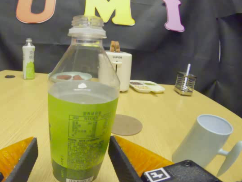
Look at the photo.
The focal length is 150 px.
Straight-line distance, the uncapped juice bottle at (x=82, y=119) to the surface at (x=34, y=5): ninety-six centimetres.
Looking through the camera, the uncapped juice bottle at (x=82, y=119) is about ten centimetres away.
Weighing the surface at (x=134, y=88) against the surface at (x=86, y=44) for camera distance, the nearer is the surface at (x=86, y=44).
In this image, the depth of the surface at (x=43, y=77) is roughly sixty-five centimetres.
Looking through the camera, the surface at (x=34, y=5) is about sixty-three centimetres away.
